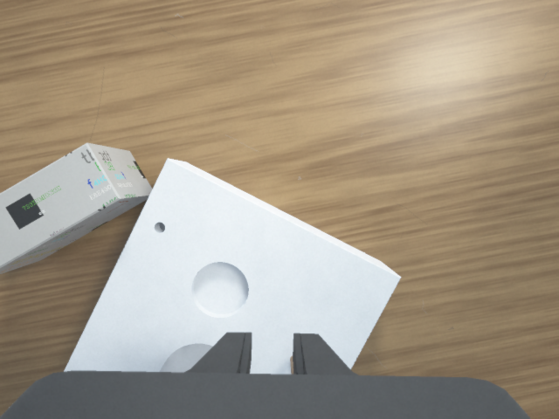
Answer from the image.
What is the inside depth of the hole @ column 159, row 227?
Around 0.9cm.
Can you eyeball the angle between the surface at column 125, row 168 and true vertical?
Around 0 degrees.
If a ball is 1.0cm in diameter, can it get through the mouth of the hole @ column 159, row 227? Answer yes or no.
No.
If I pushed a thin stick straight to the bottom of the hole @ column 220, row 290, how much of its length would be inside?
Around 0.5cm.
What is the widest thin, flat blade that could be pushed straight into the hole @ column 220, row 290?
Around 2.9cm.
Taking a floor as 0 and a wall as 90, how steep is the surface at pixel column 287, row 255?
Around 0 degrees.
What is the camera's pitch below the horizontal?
Around 85 degrees.
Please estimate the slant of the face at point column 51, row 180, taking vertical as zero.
Around 90 degrees.
